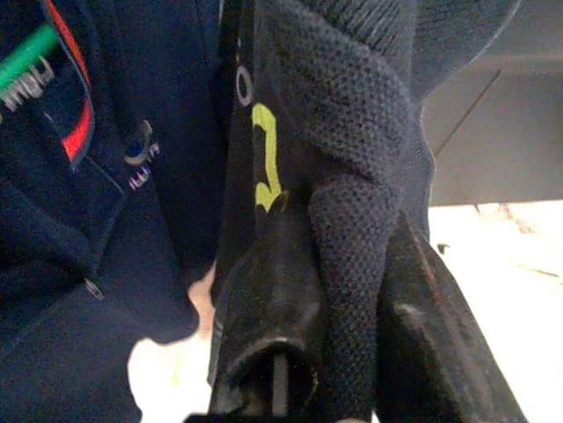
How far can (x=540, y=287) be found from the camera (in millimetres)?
887

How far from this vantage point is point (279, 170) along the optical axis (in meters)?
0.11

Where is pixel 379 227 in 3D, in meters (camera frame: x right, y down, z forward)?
(0.016, 0.003, 0.059)

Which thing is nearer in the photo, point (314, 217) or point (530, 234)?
point (314, 217)

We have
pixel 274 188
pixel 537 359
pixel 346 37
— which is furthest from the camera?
pixel 537 359

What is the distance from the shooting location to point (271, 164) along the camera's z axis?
0.395 ft

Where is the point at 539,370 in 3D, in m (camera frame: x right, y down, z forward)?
(0.580, 0.368, 0.800)

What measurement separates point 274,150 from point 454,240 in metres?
0.93

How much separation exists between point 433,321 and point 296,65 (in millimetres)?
46

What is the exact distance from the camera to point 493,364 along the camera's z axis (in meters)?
0.05

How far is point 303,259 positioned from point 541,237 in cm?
113.3

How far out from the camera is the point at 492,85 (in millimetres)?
406

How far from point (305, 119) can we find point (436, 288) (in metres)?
0.04

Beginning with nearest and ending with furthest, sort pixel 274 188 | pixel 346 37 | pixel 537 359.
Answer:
pixel 346 37, pixel 274 188, pixel 537 359

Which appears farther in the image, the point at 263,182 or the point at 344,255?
the point at 263,182

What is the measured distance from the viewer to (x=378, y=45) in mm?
56

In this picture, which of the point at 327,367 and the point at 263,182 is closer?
the point at 327,367

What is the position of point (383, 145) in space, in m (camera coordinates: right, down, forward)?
(0.017, -0.010, 0.058)

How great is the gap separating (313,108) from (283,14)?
17 mm

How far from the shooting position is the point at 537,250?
933mm

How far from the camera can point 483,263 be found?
903 mm

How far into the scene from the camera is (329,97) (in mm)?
58
